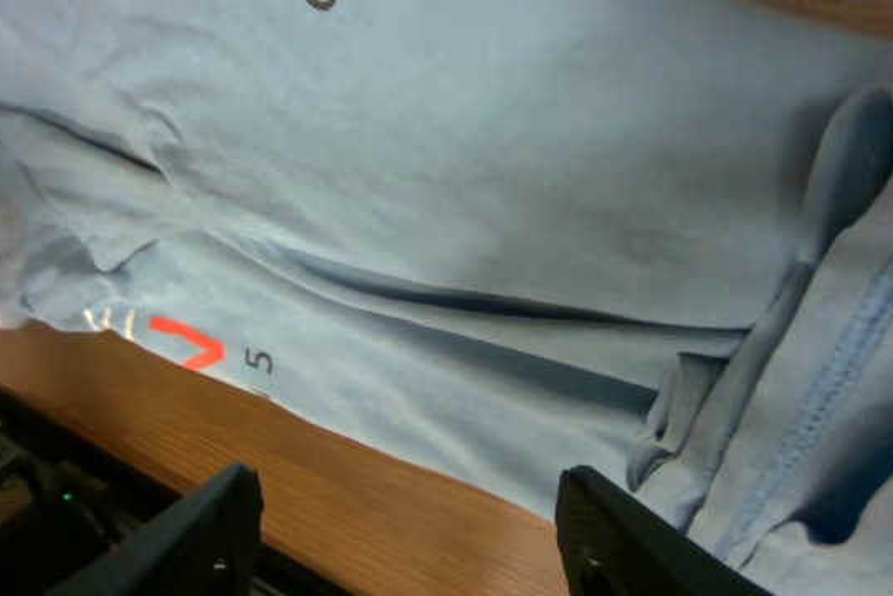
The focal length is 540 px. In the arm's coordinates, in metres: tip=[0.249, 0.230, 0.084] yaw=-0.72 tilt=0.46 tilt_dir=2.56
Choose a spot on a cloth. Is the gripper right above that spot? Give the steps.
Cloth: pixel (450, 216)
Where the gripper would land: (529, 298)
Error right in the picture: about -0.027 m
Error up in the picture: about 0.020 m
Picture right, in the arm's axes = (cos(yaw), sin(yaw)) = (cos(-0.72), sin(-0.72)) = (0.752, -0.659)
Picture up, in the arm's axes = (-sin(yaw), cos(yaw)) = (0.659, 0.752)
Move = error right * picture right + error up * picture up = -0.027 * (0.752, -0.659) + 0.020 * (0.659, 0.752) = (-0.007, 0.033) m
Target = tip + move = (0.249, 0.230) + (-0.007, 0.033) = (0.242, 0.263) m
Length of the move = sqrt((-0.007)^2 + 0.033^2) = 0.034 m
Lined up (within 0.02 m)? 0.034 >= 0.02, so no
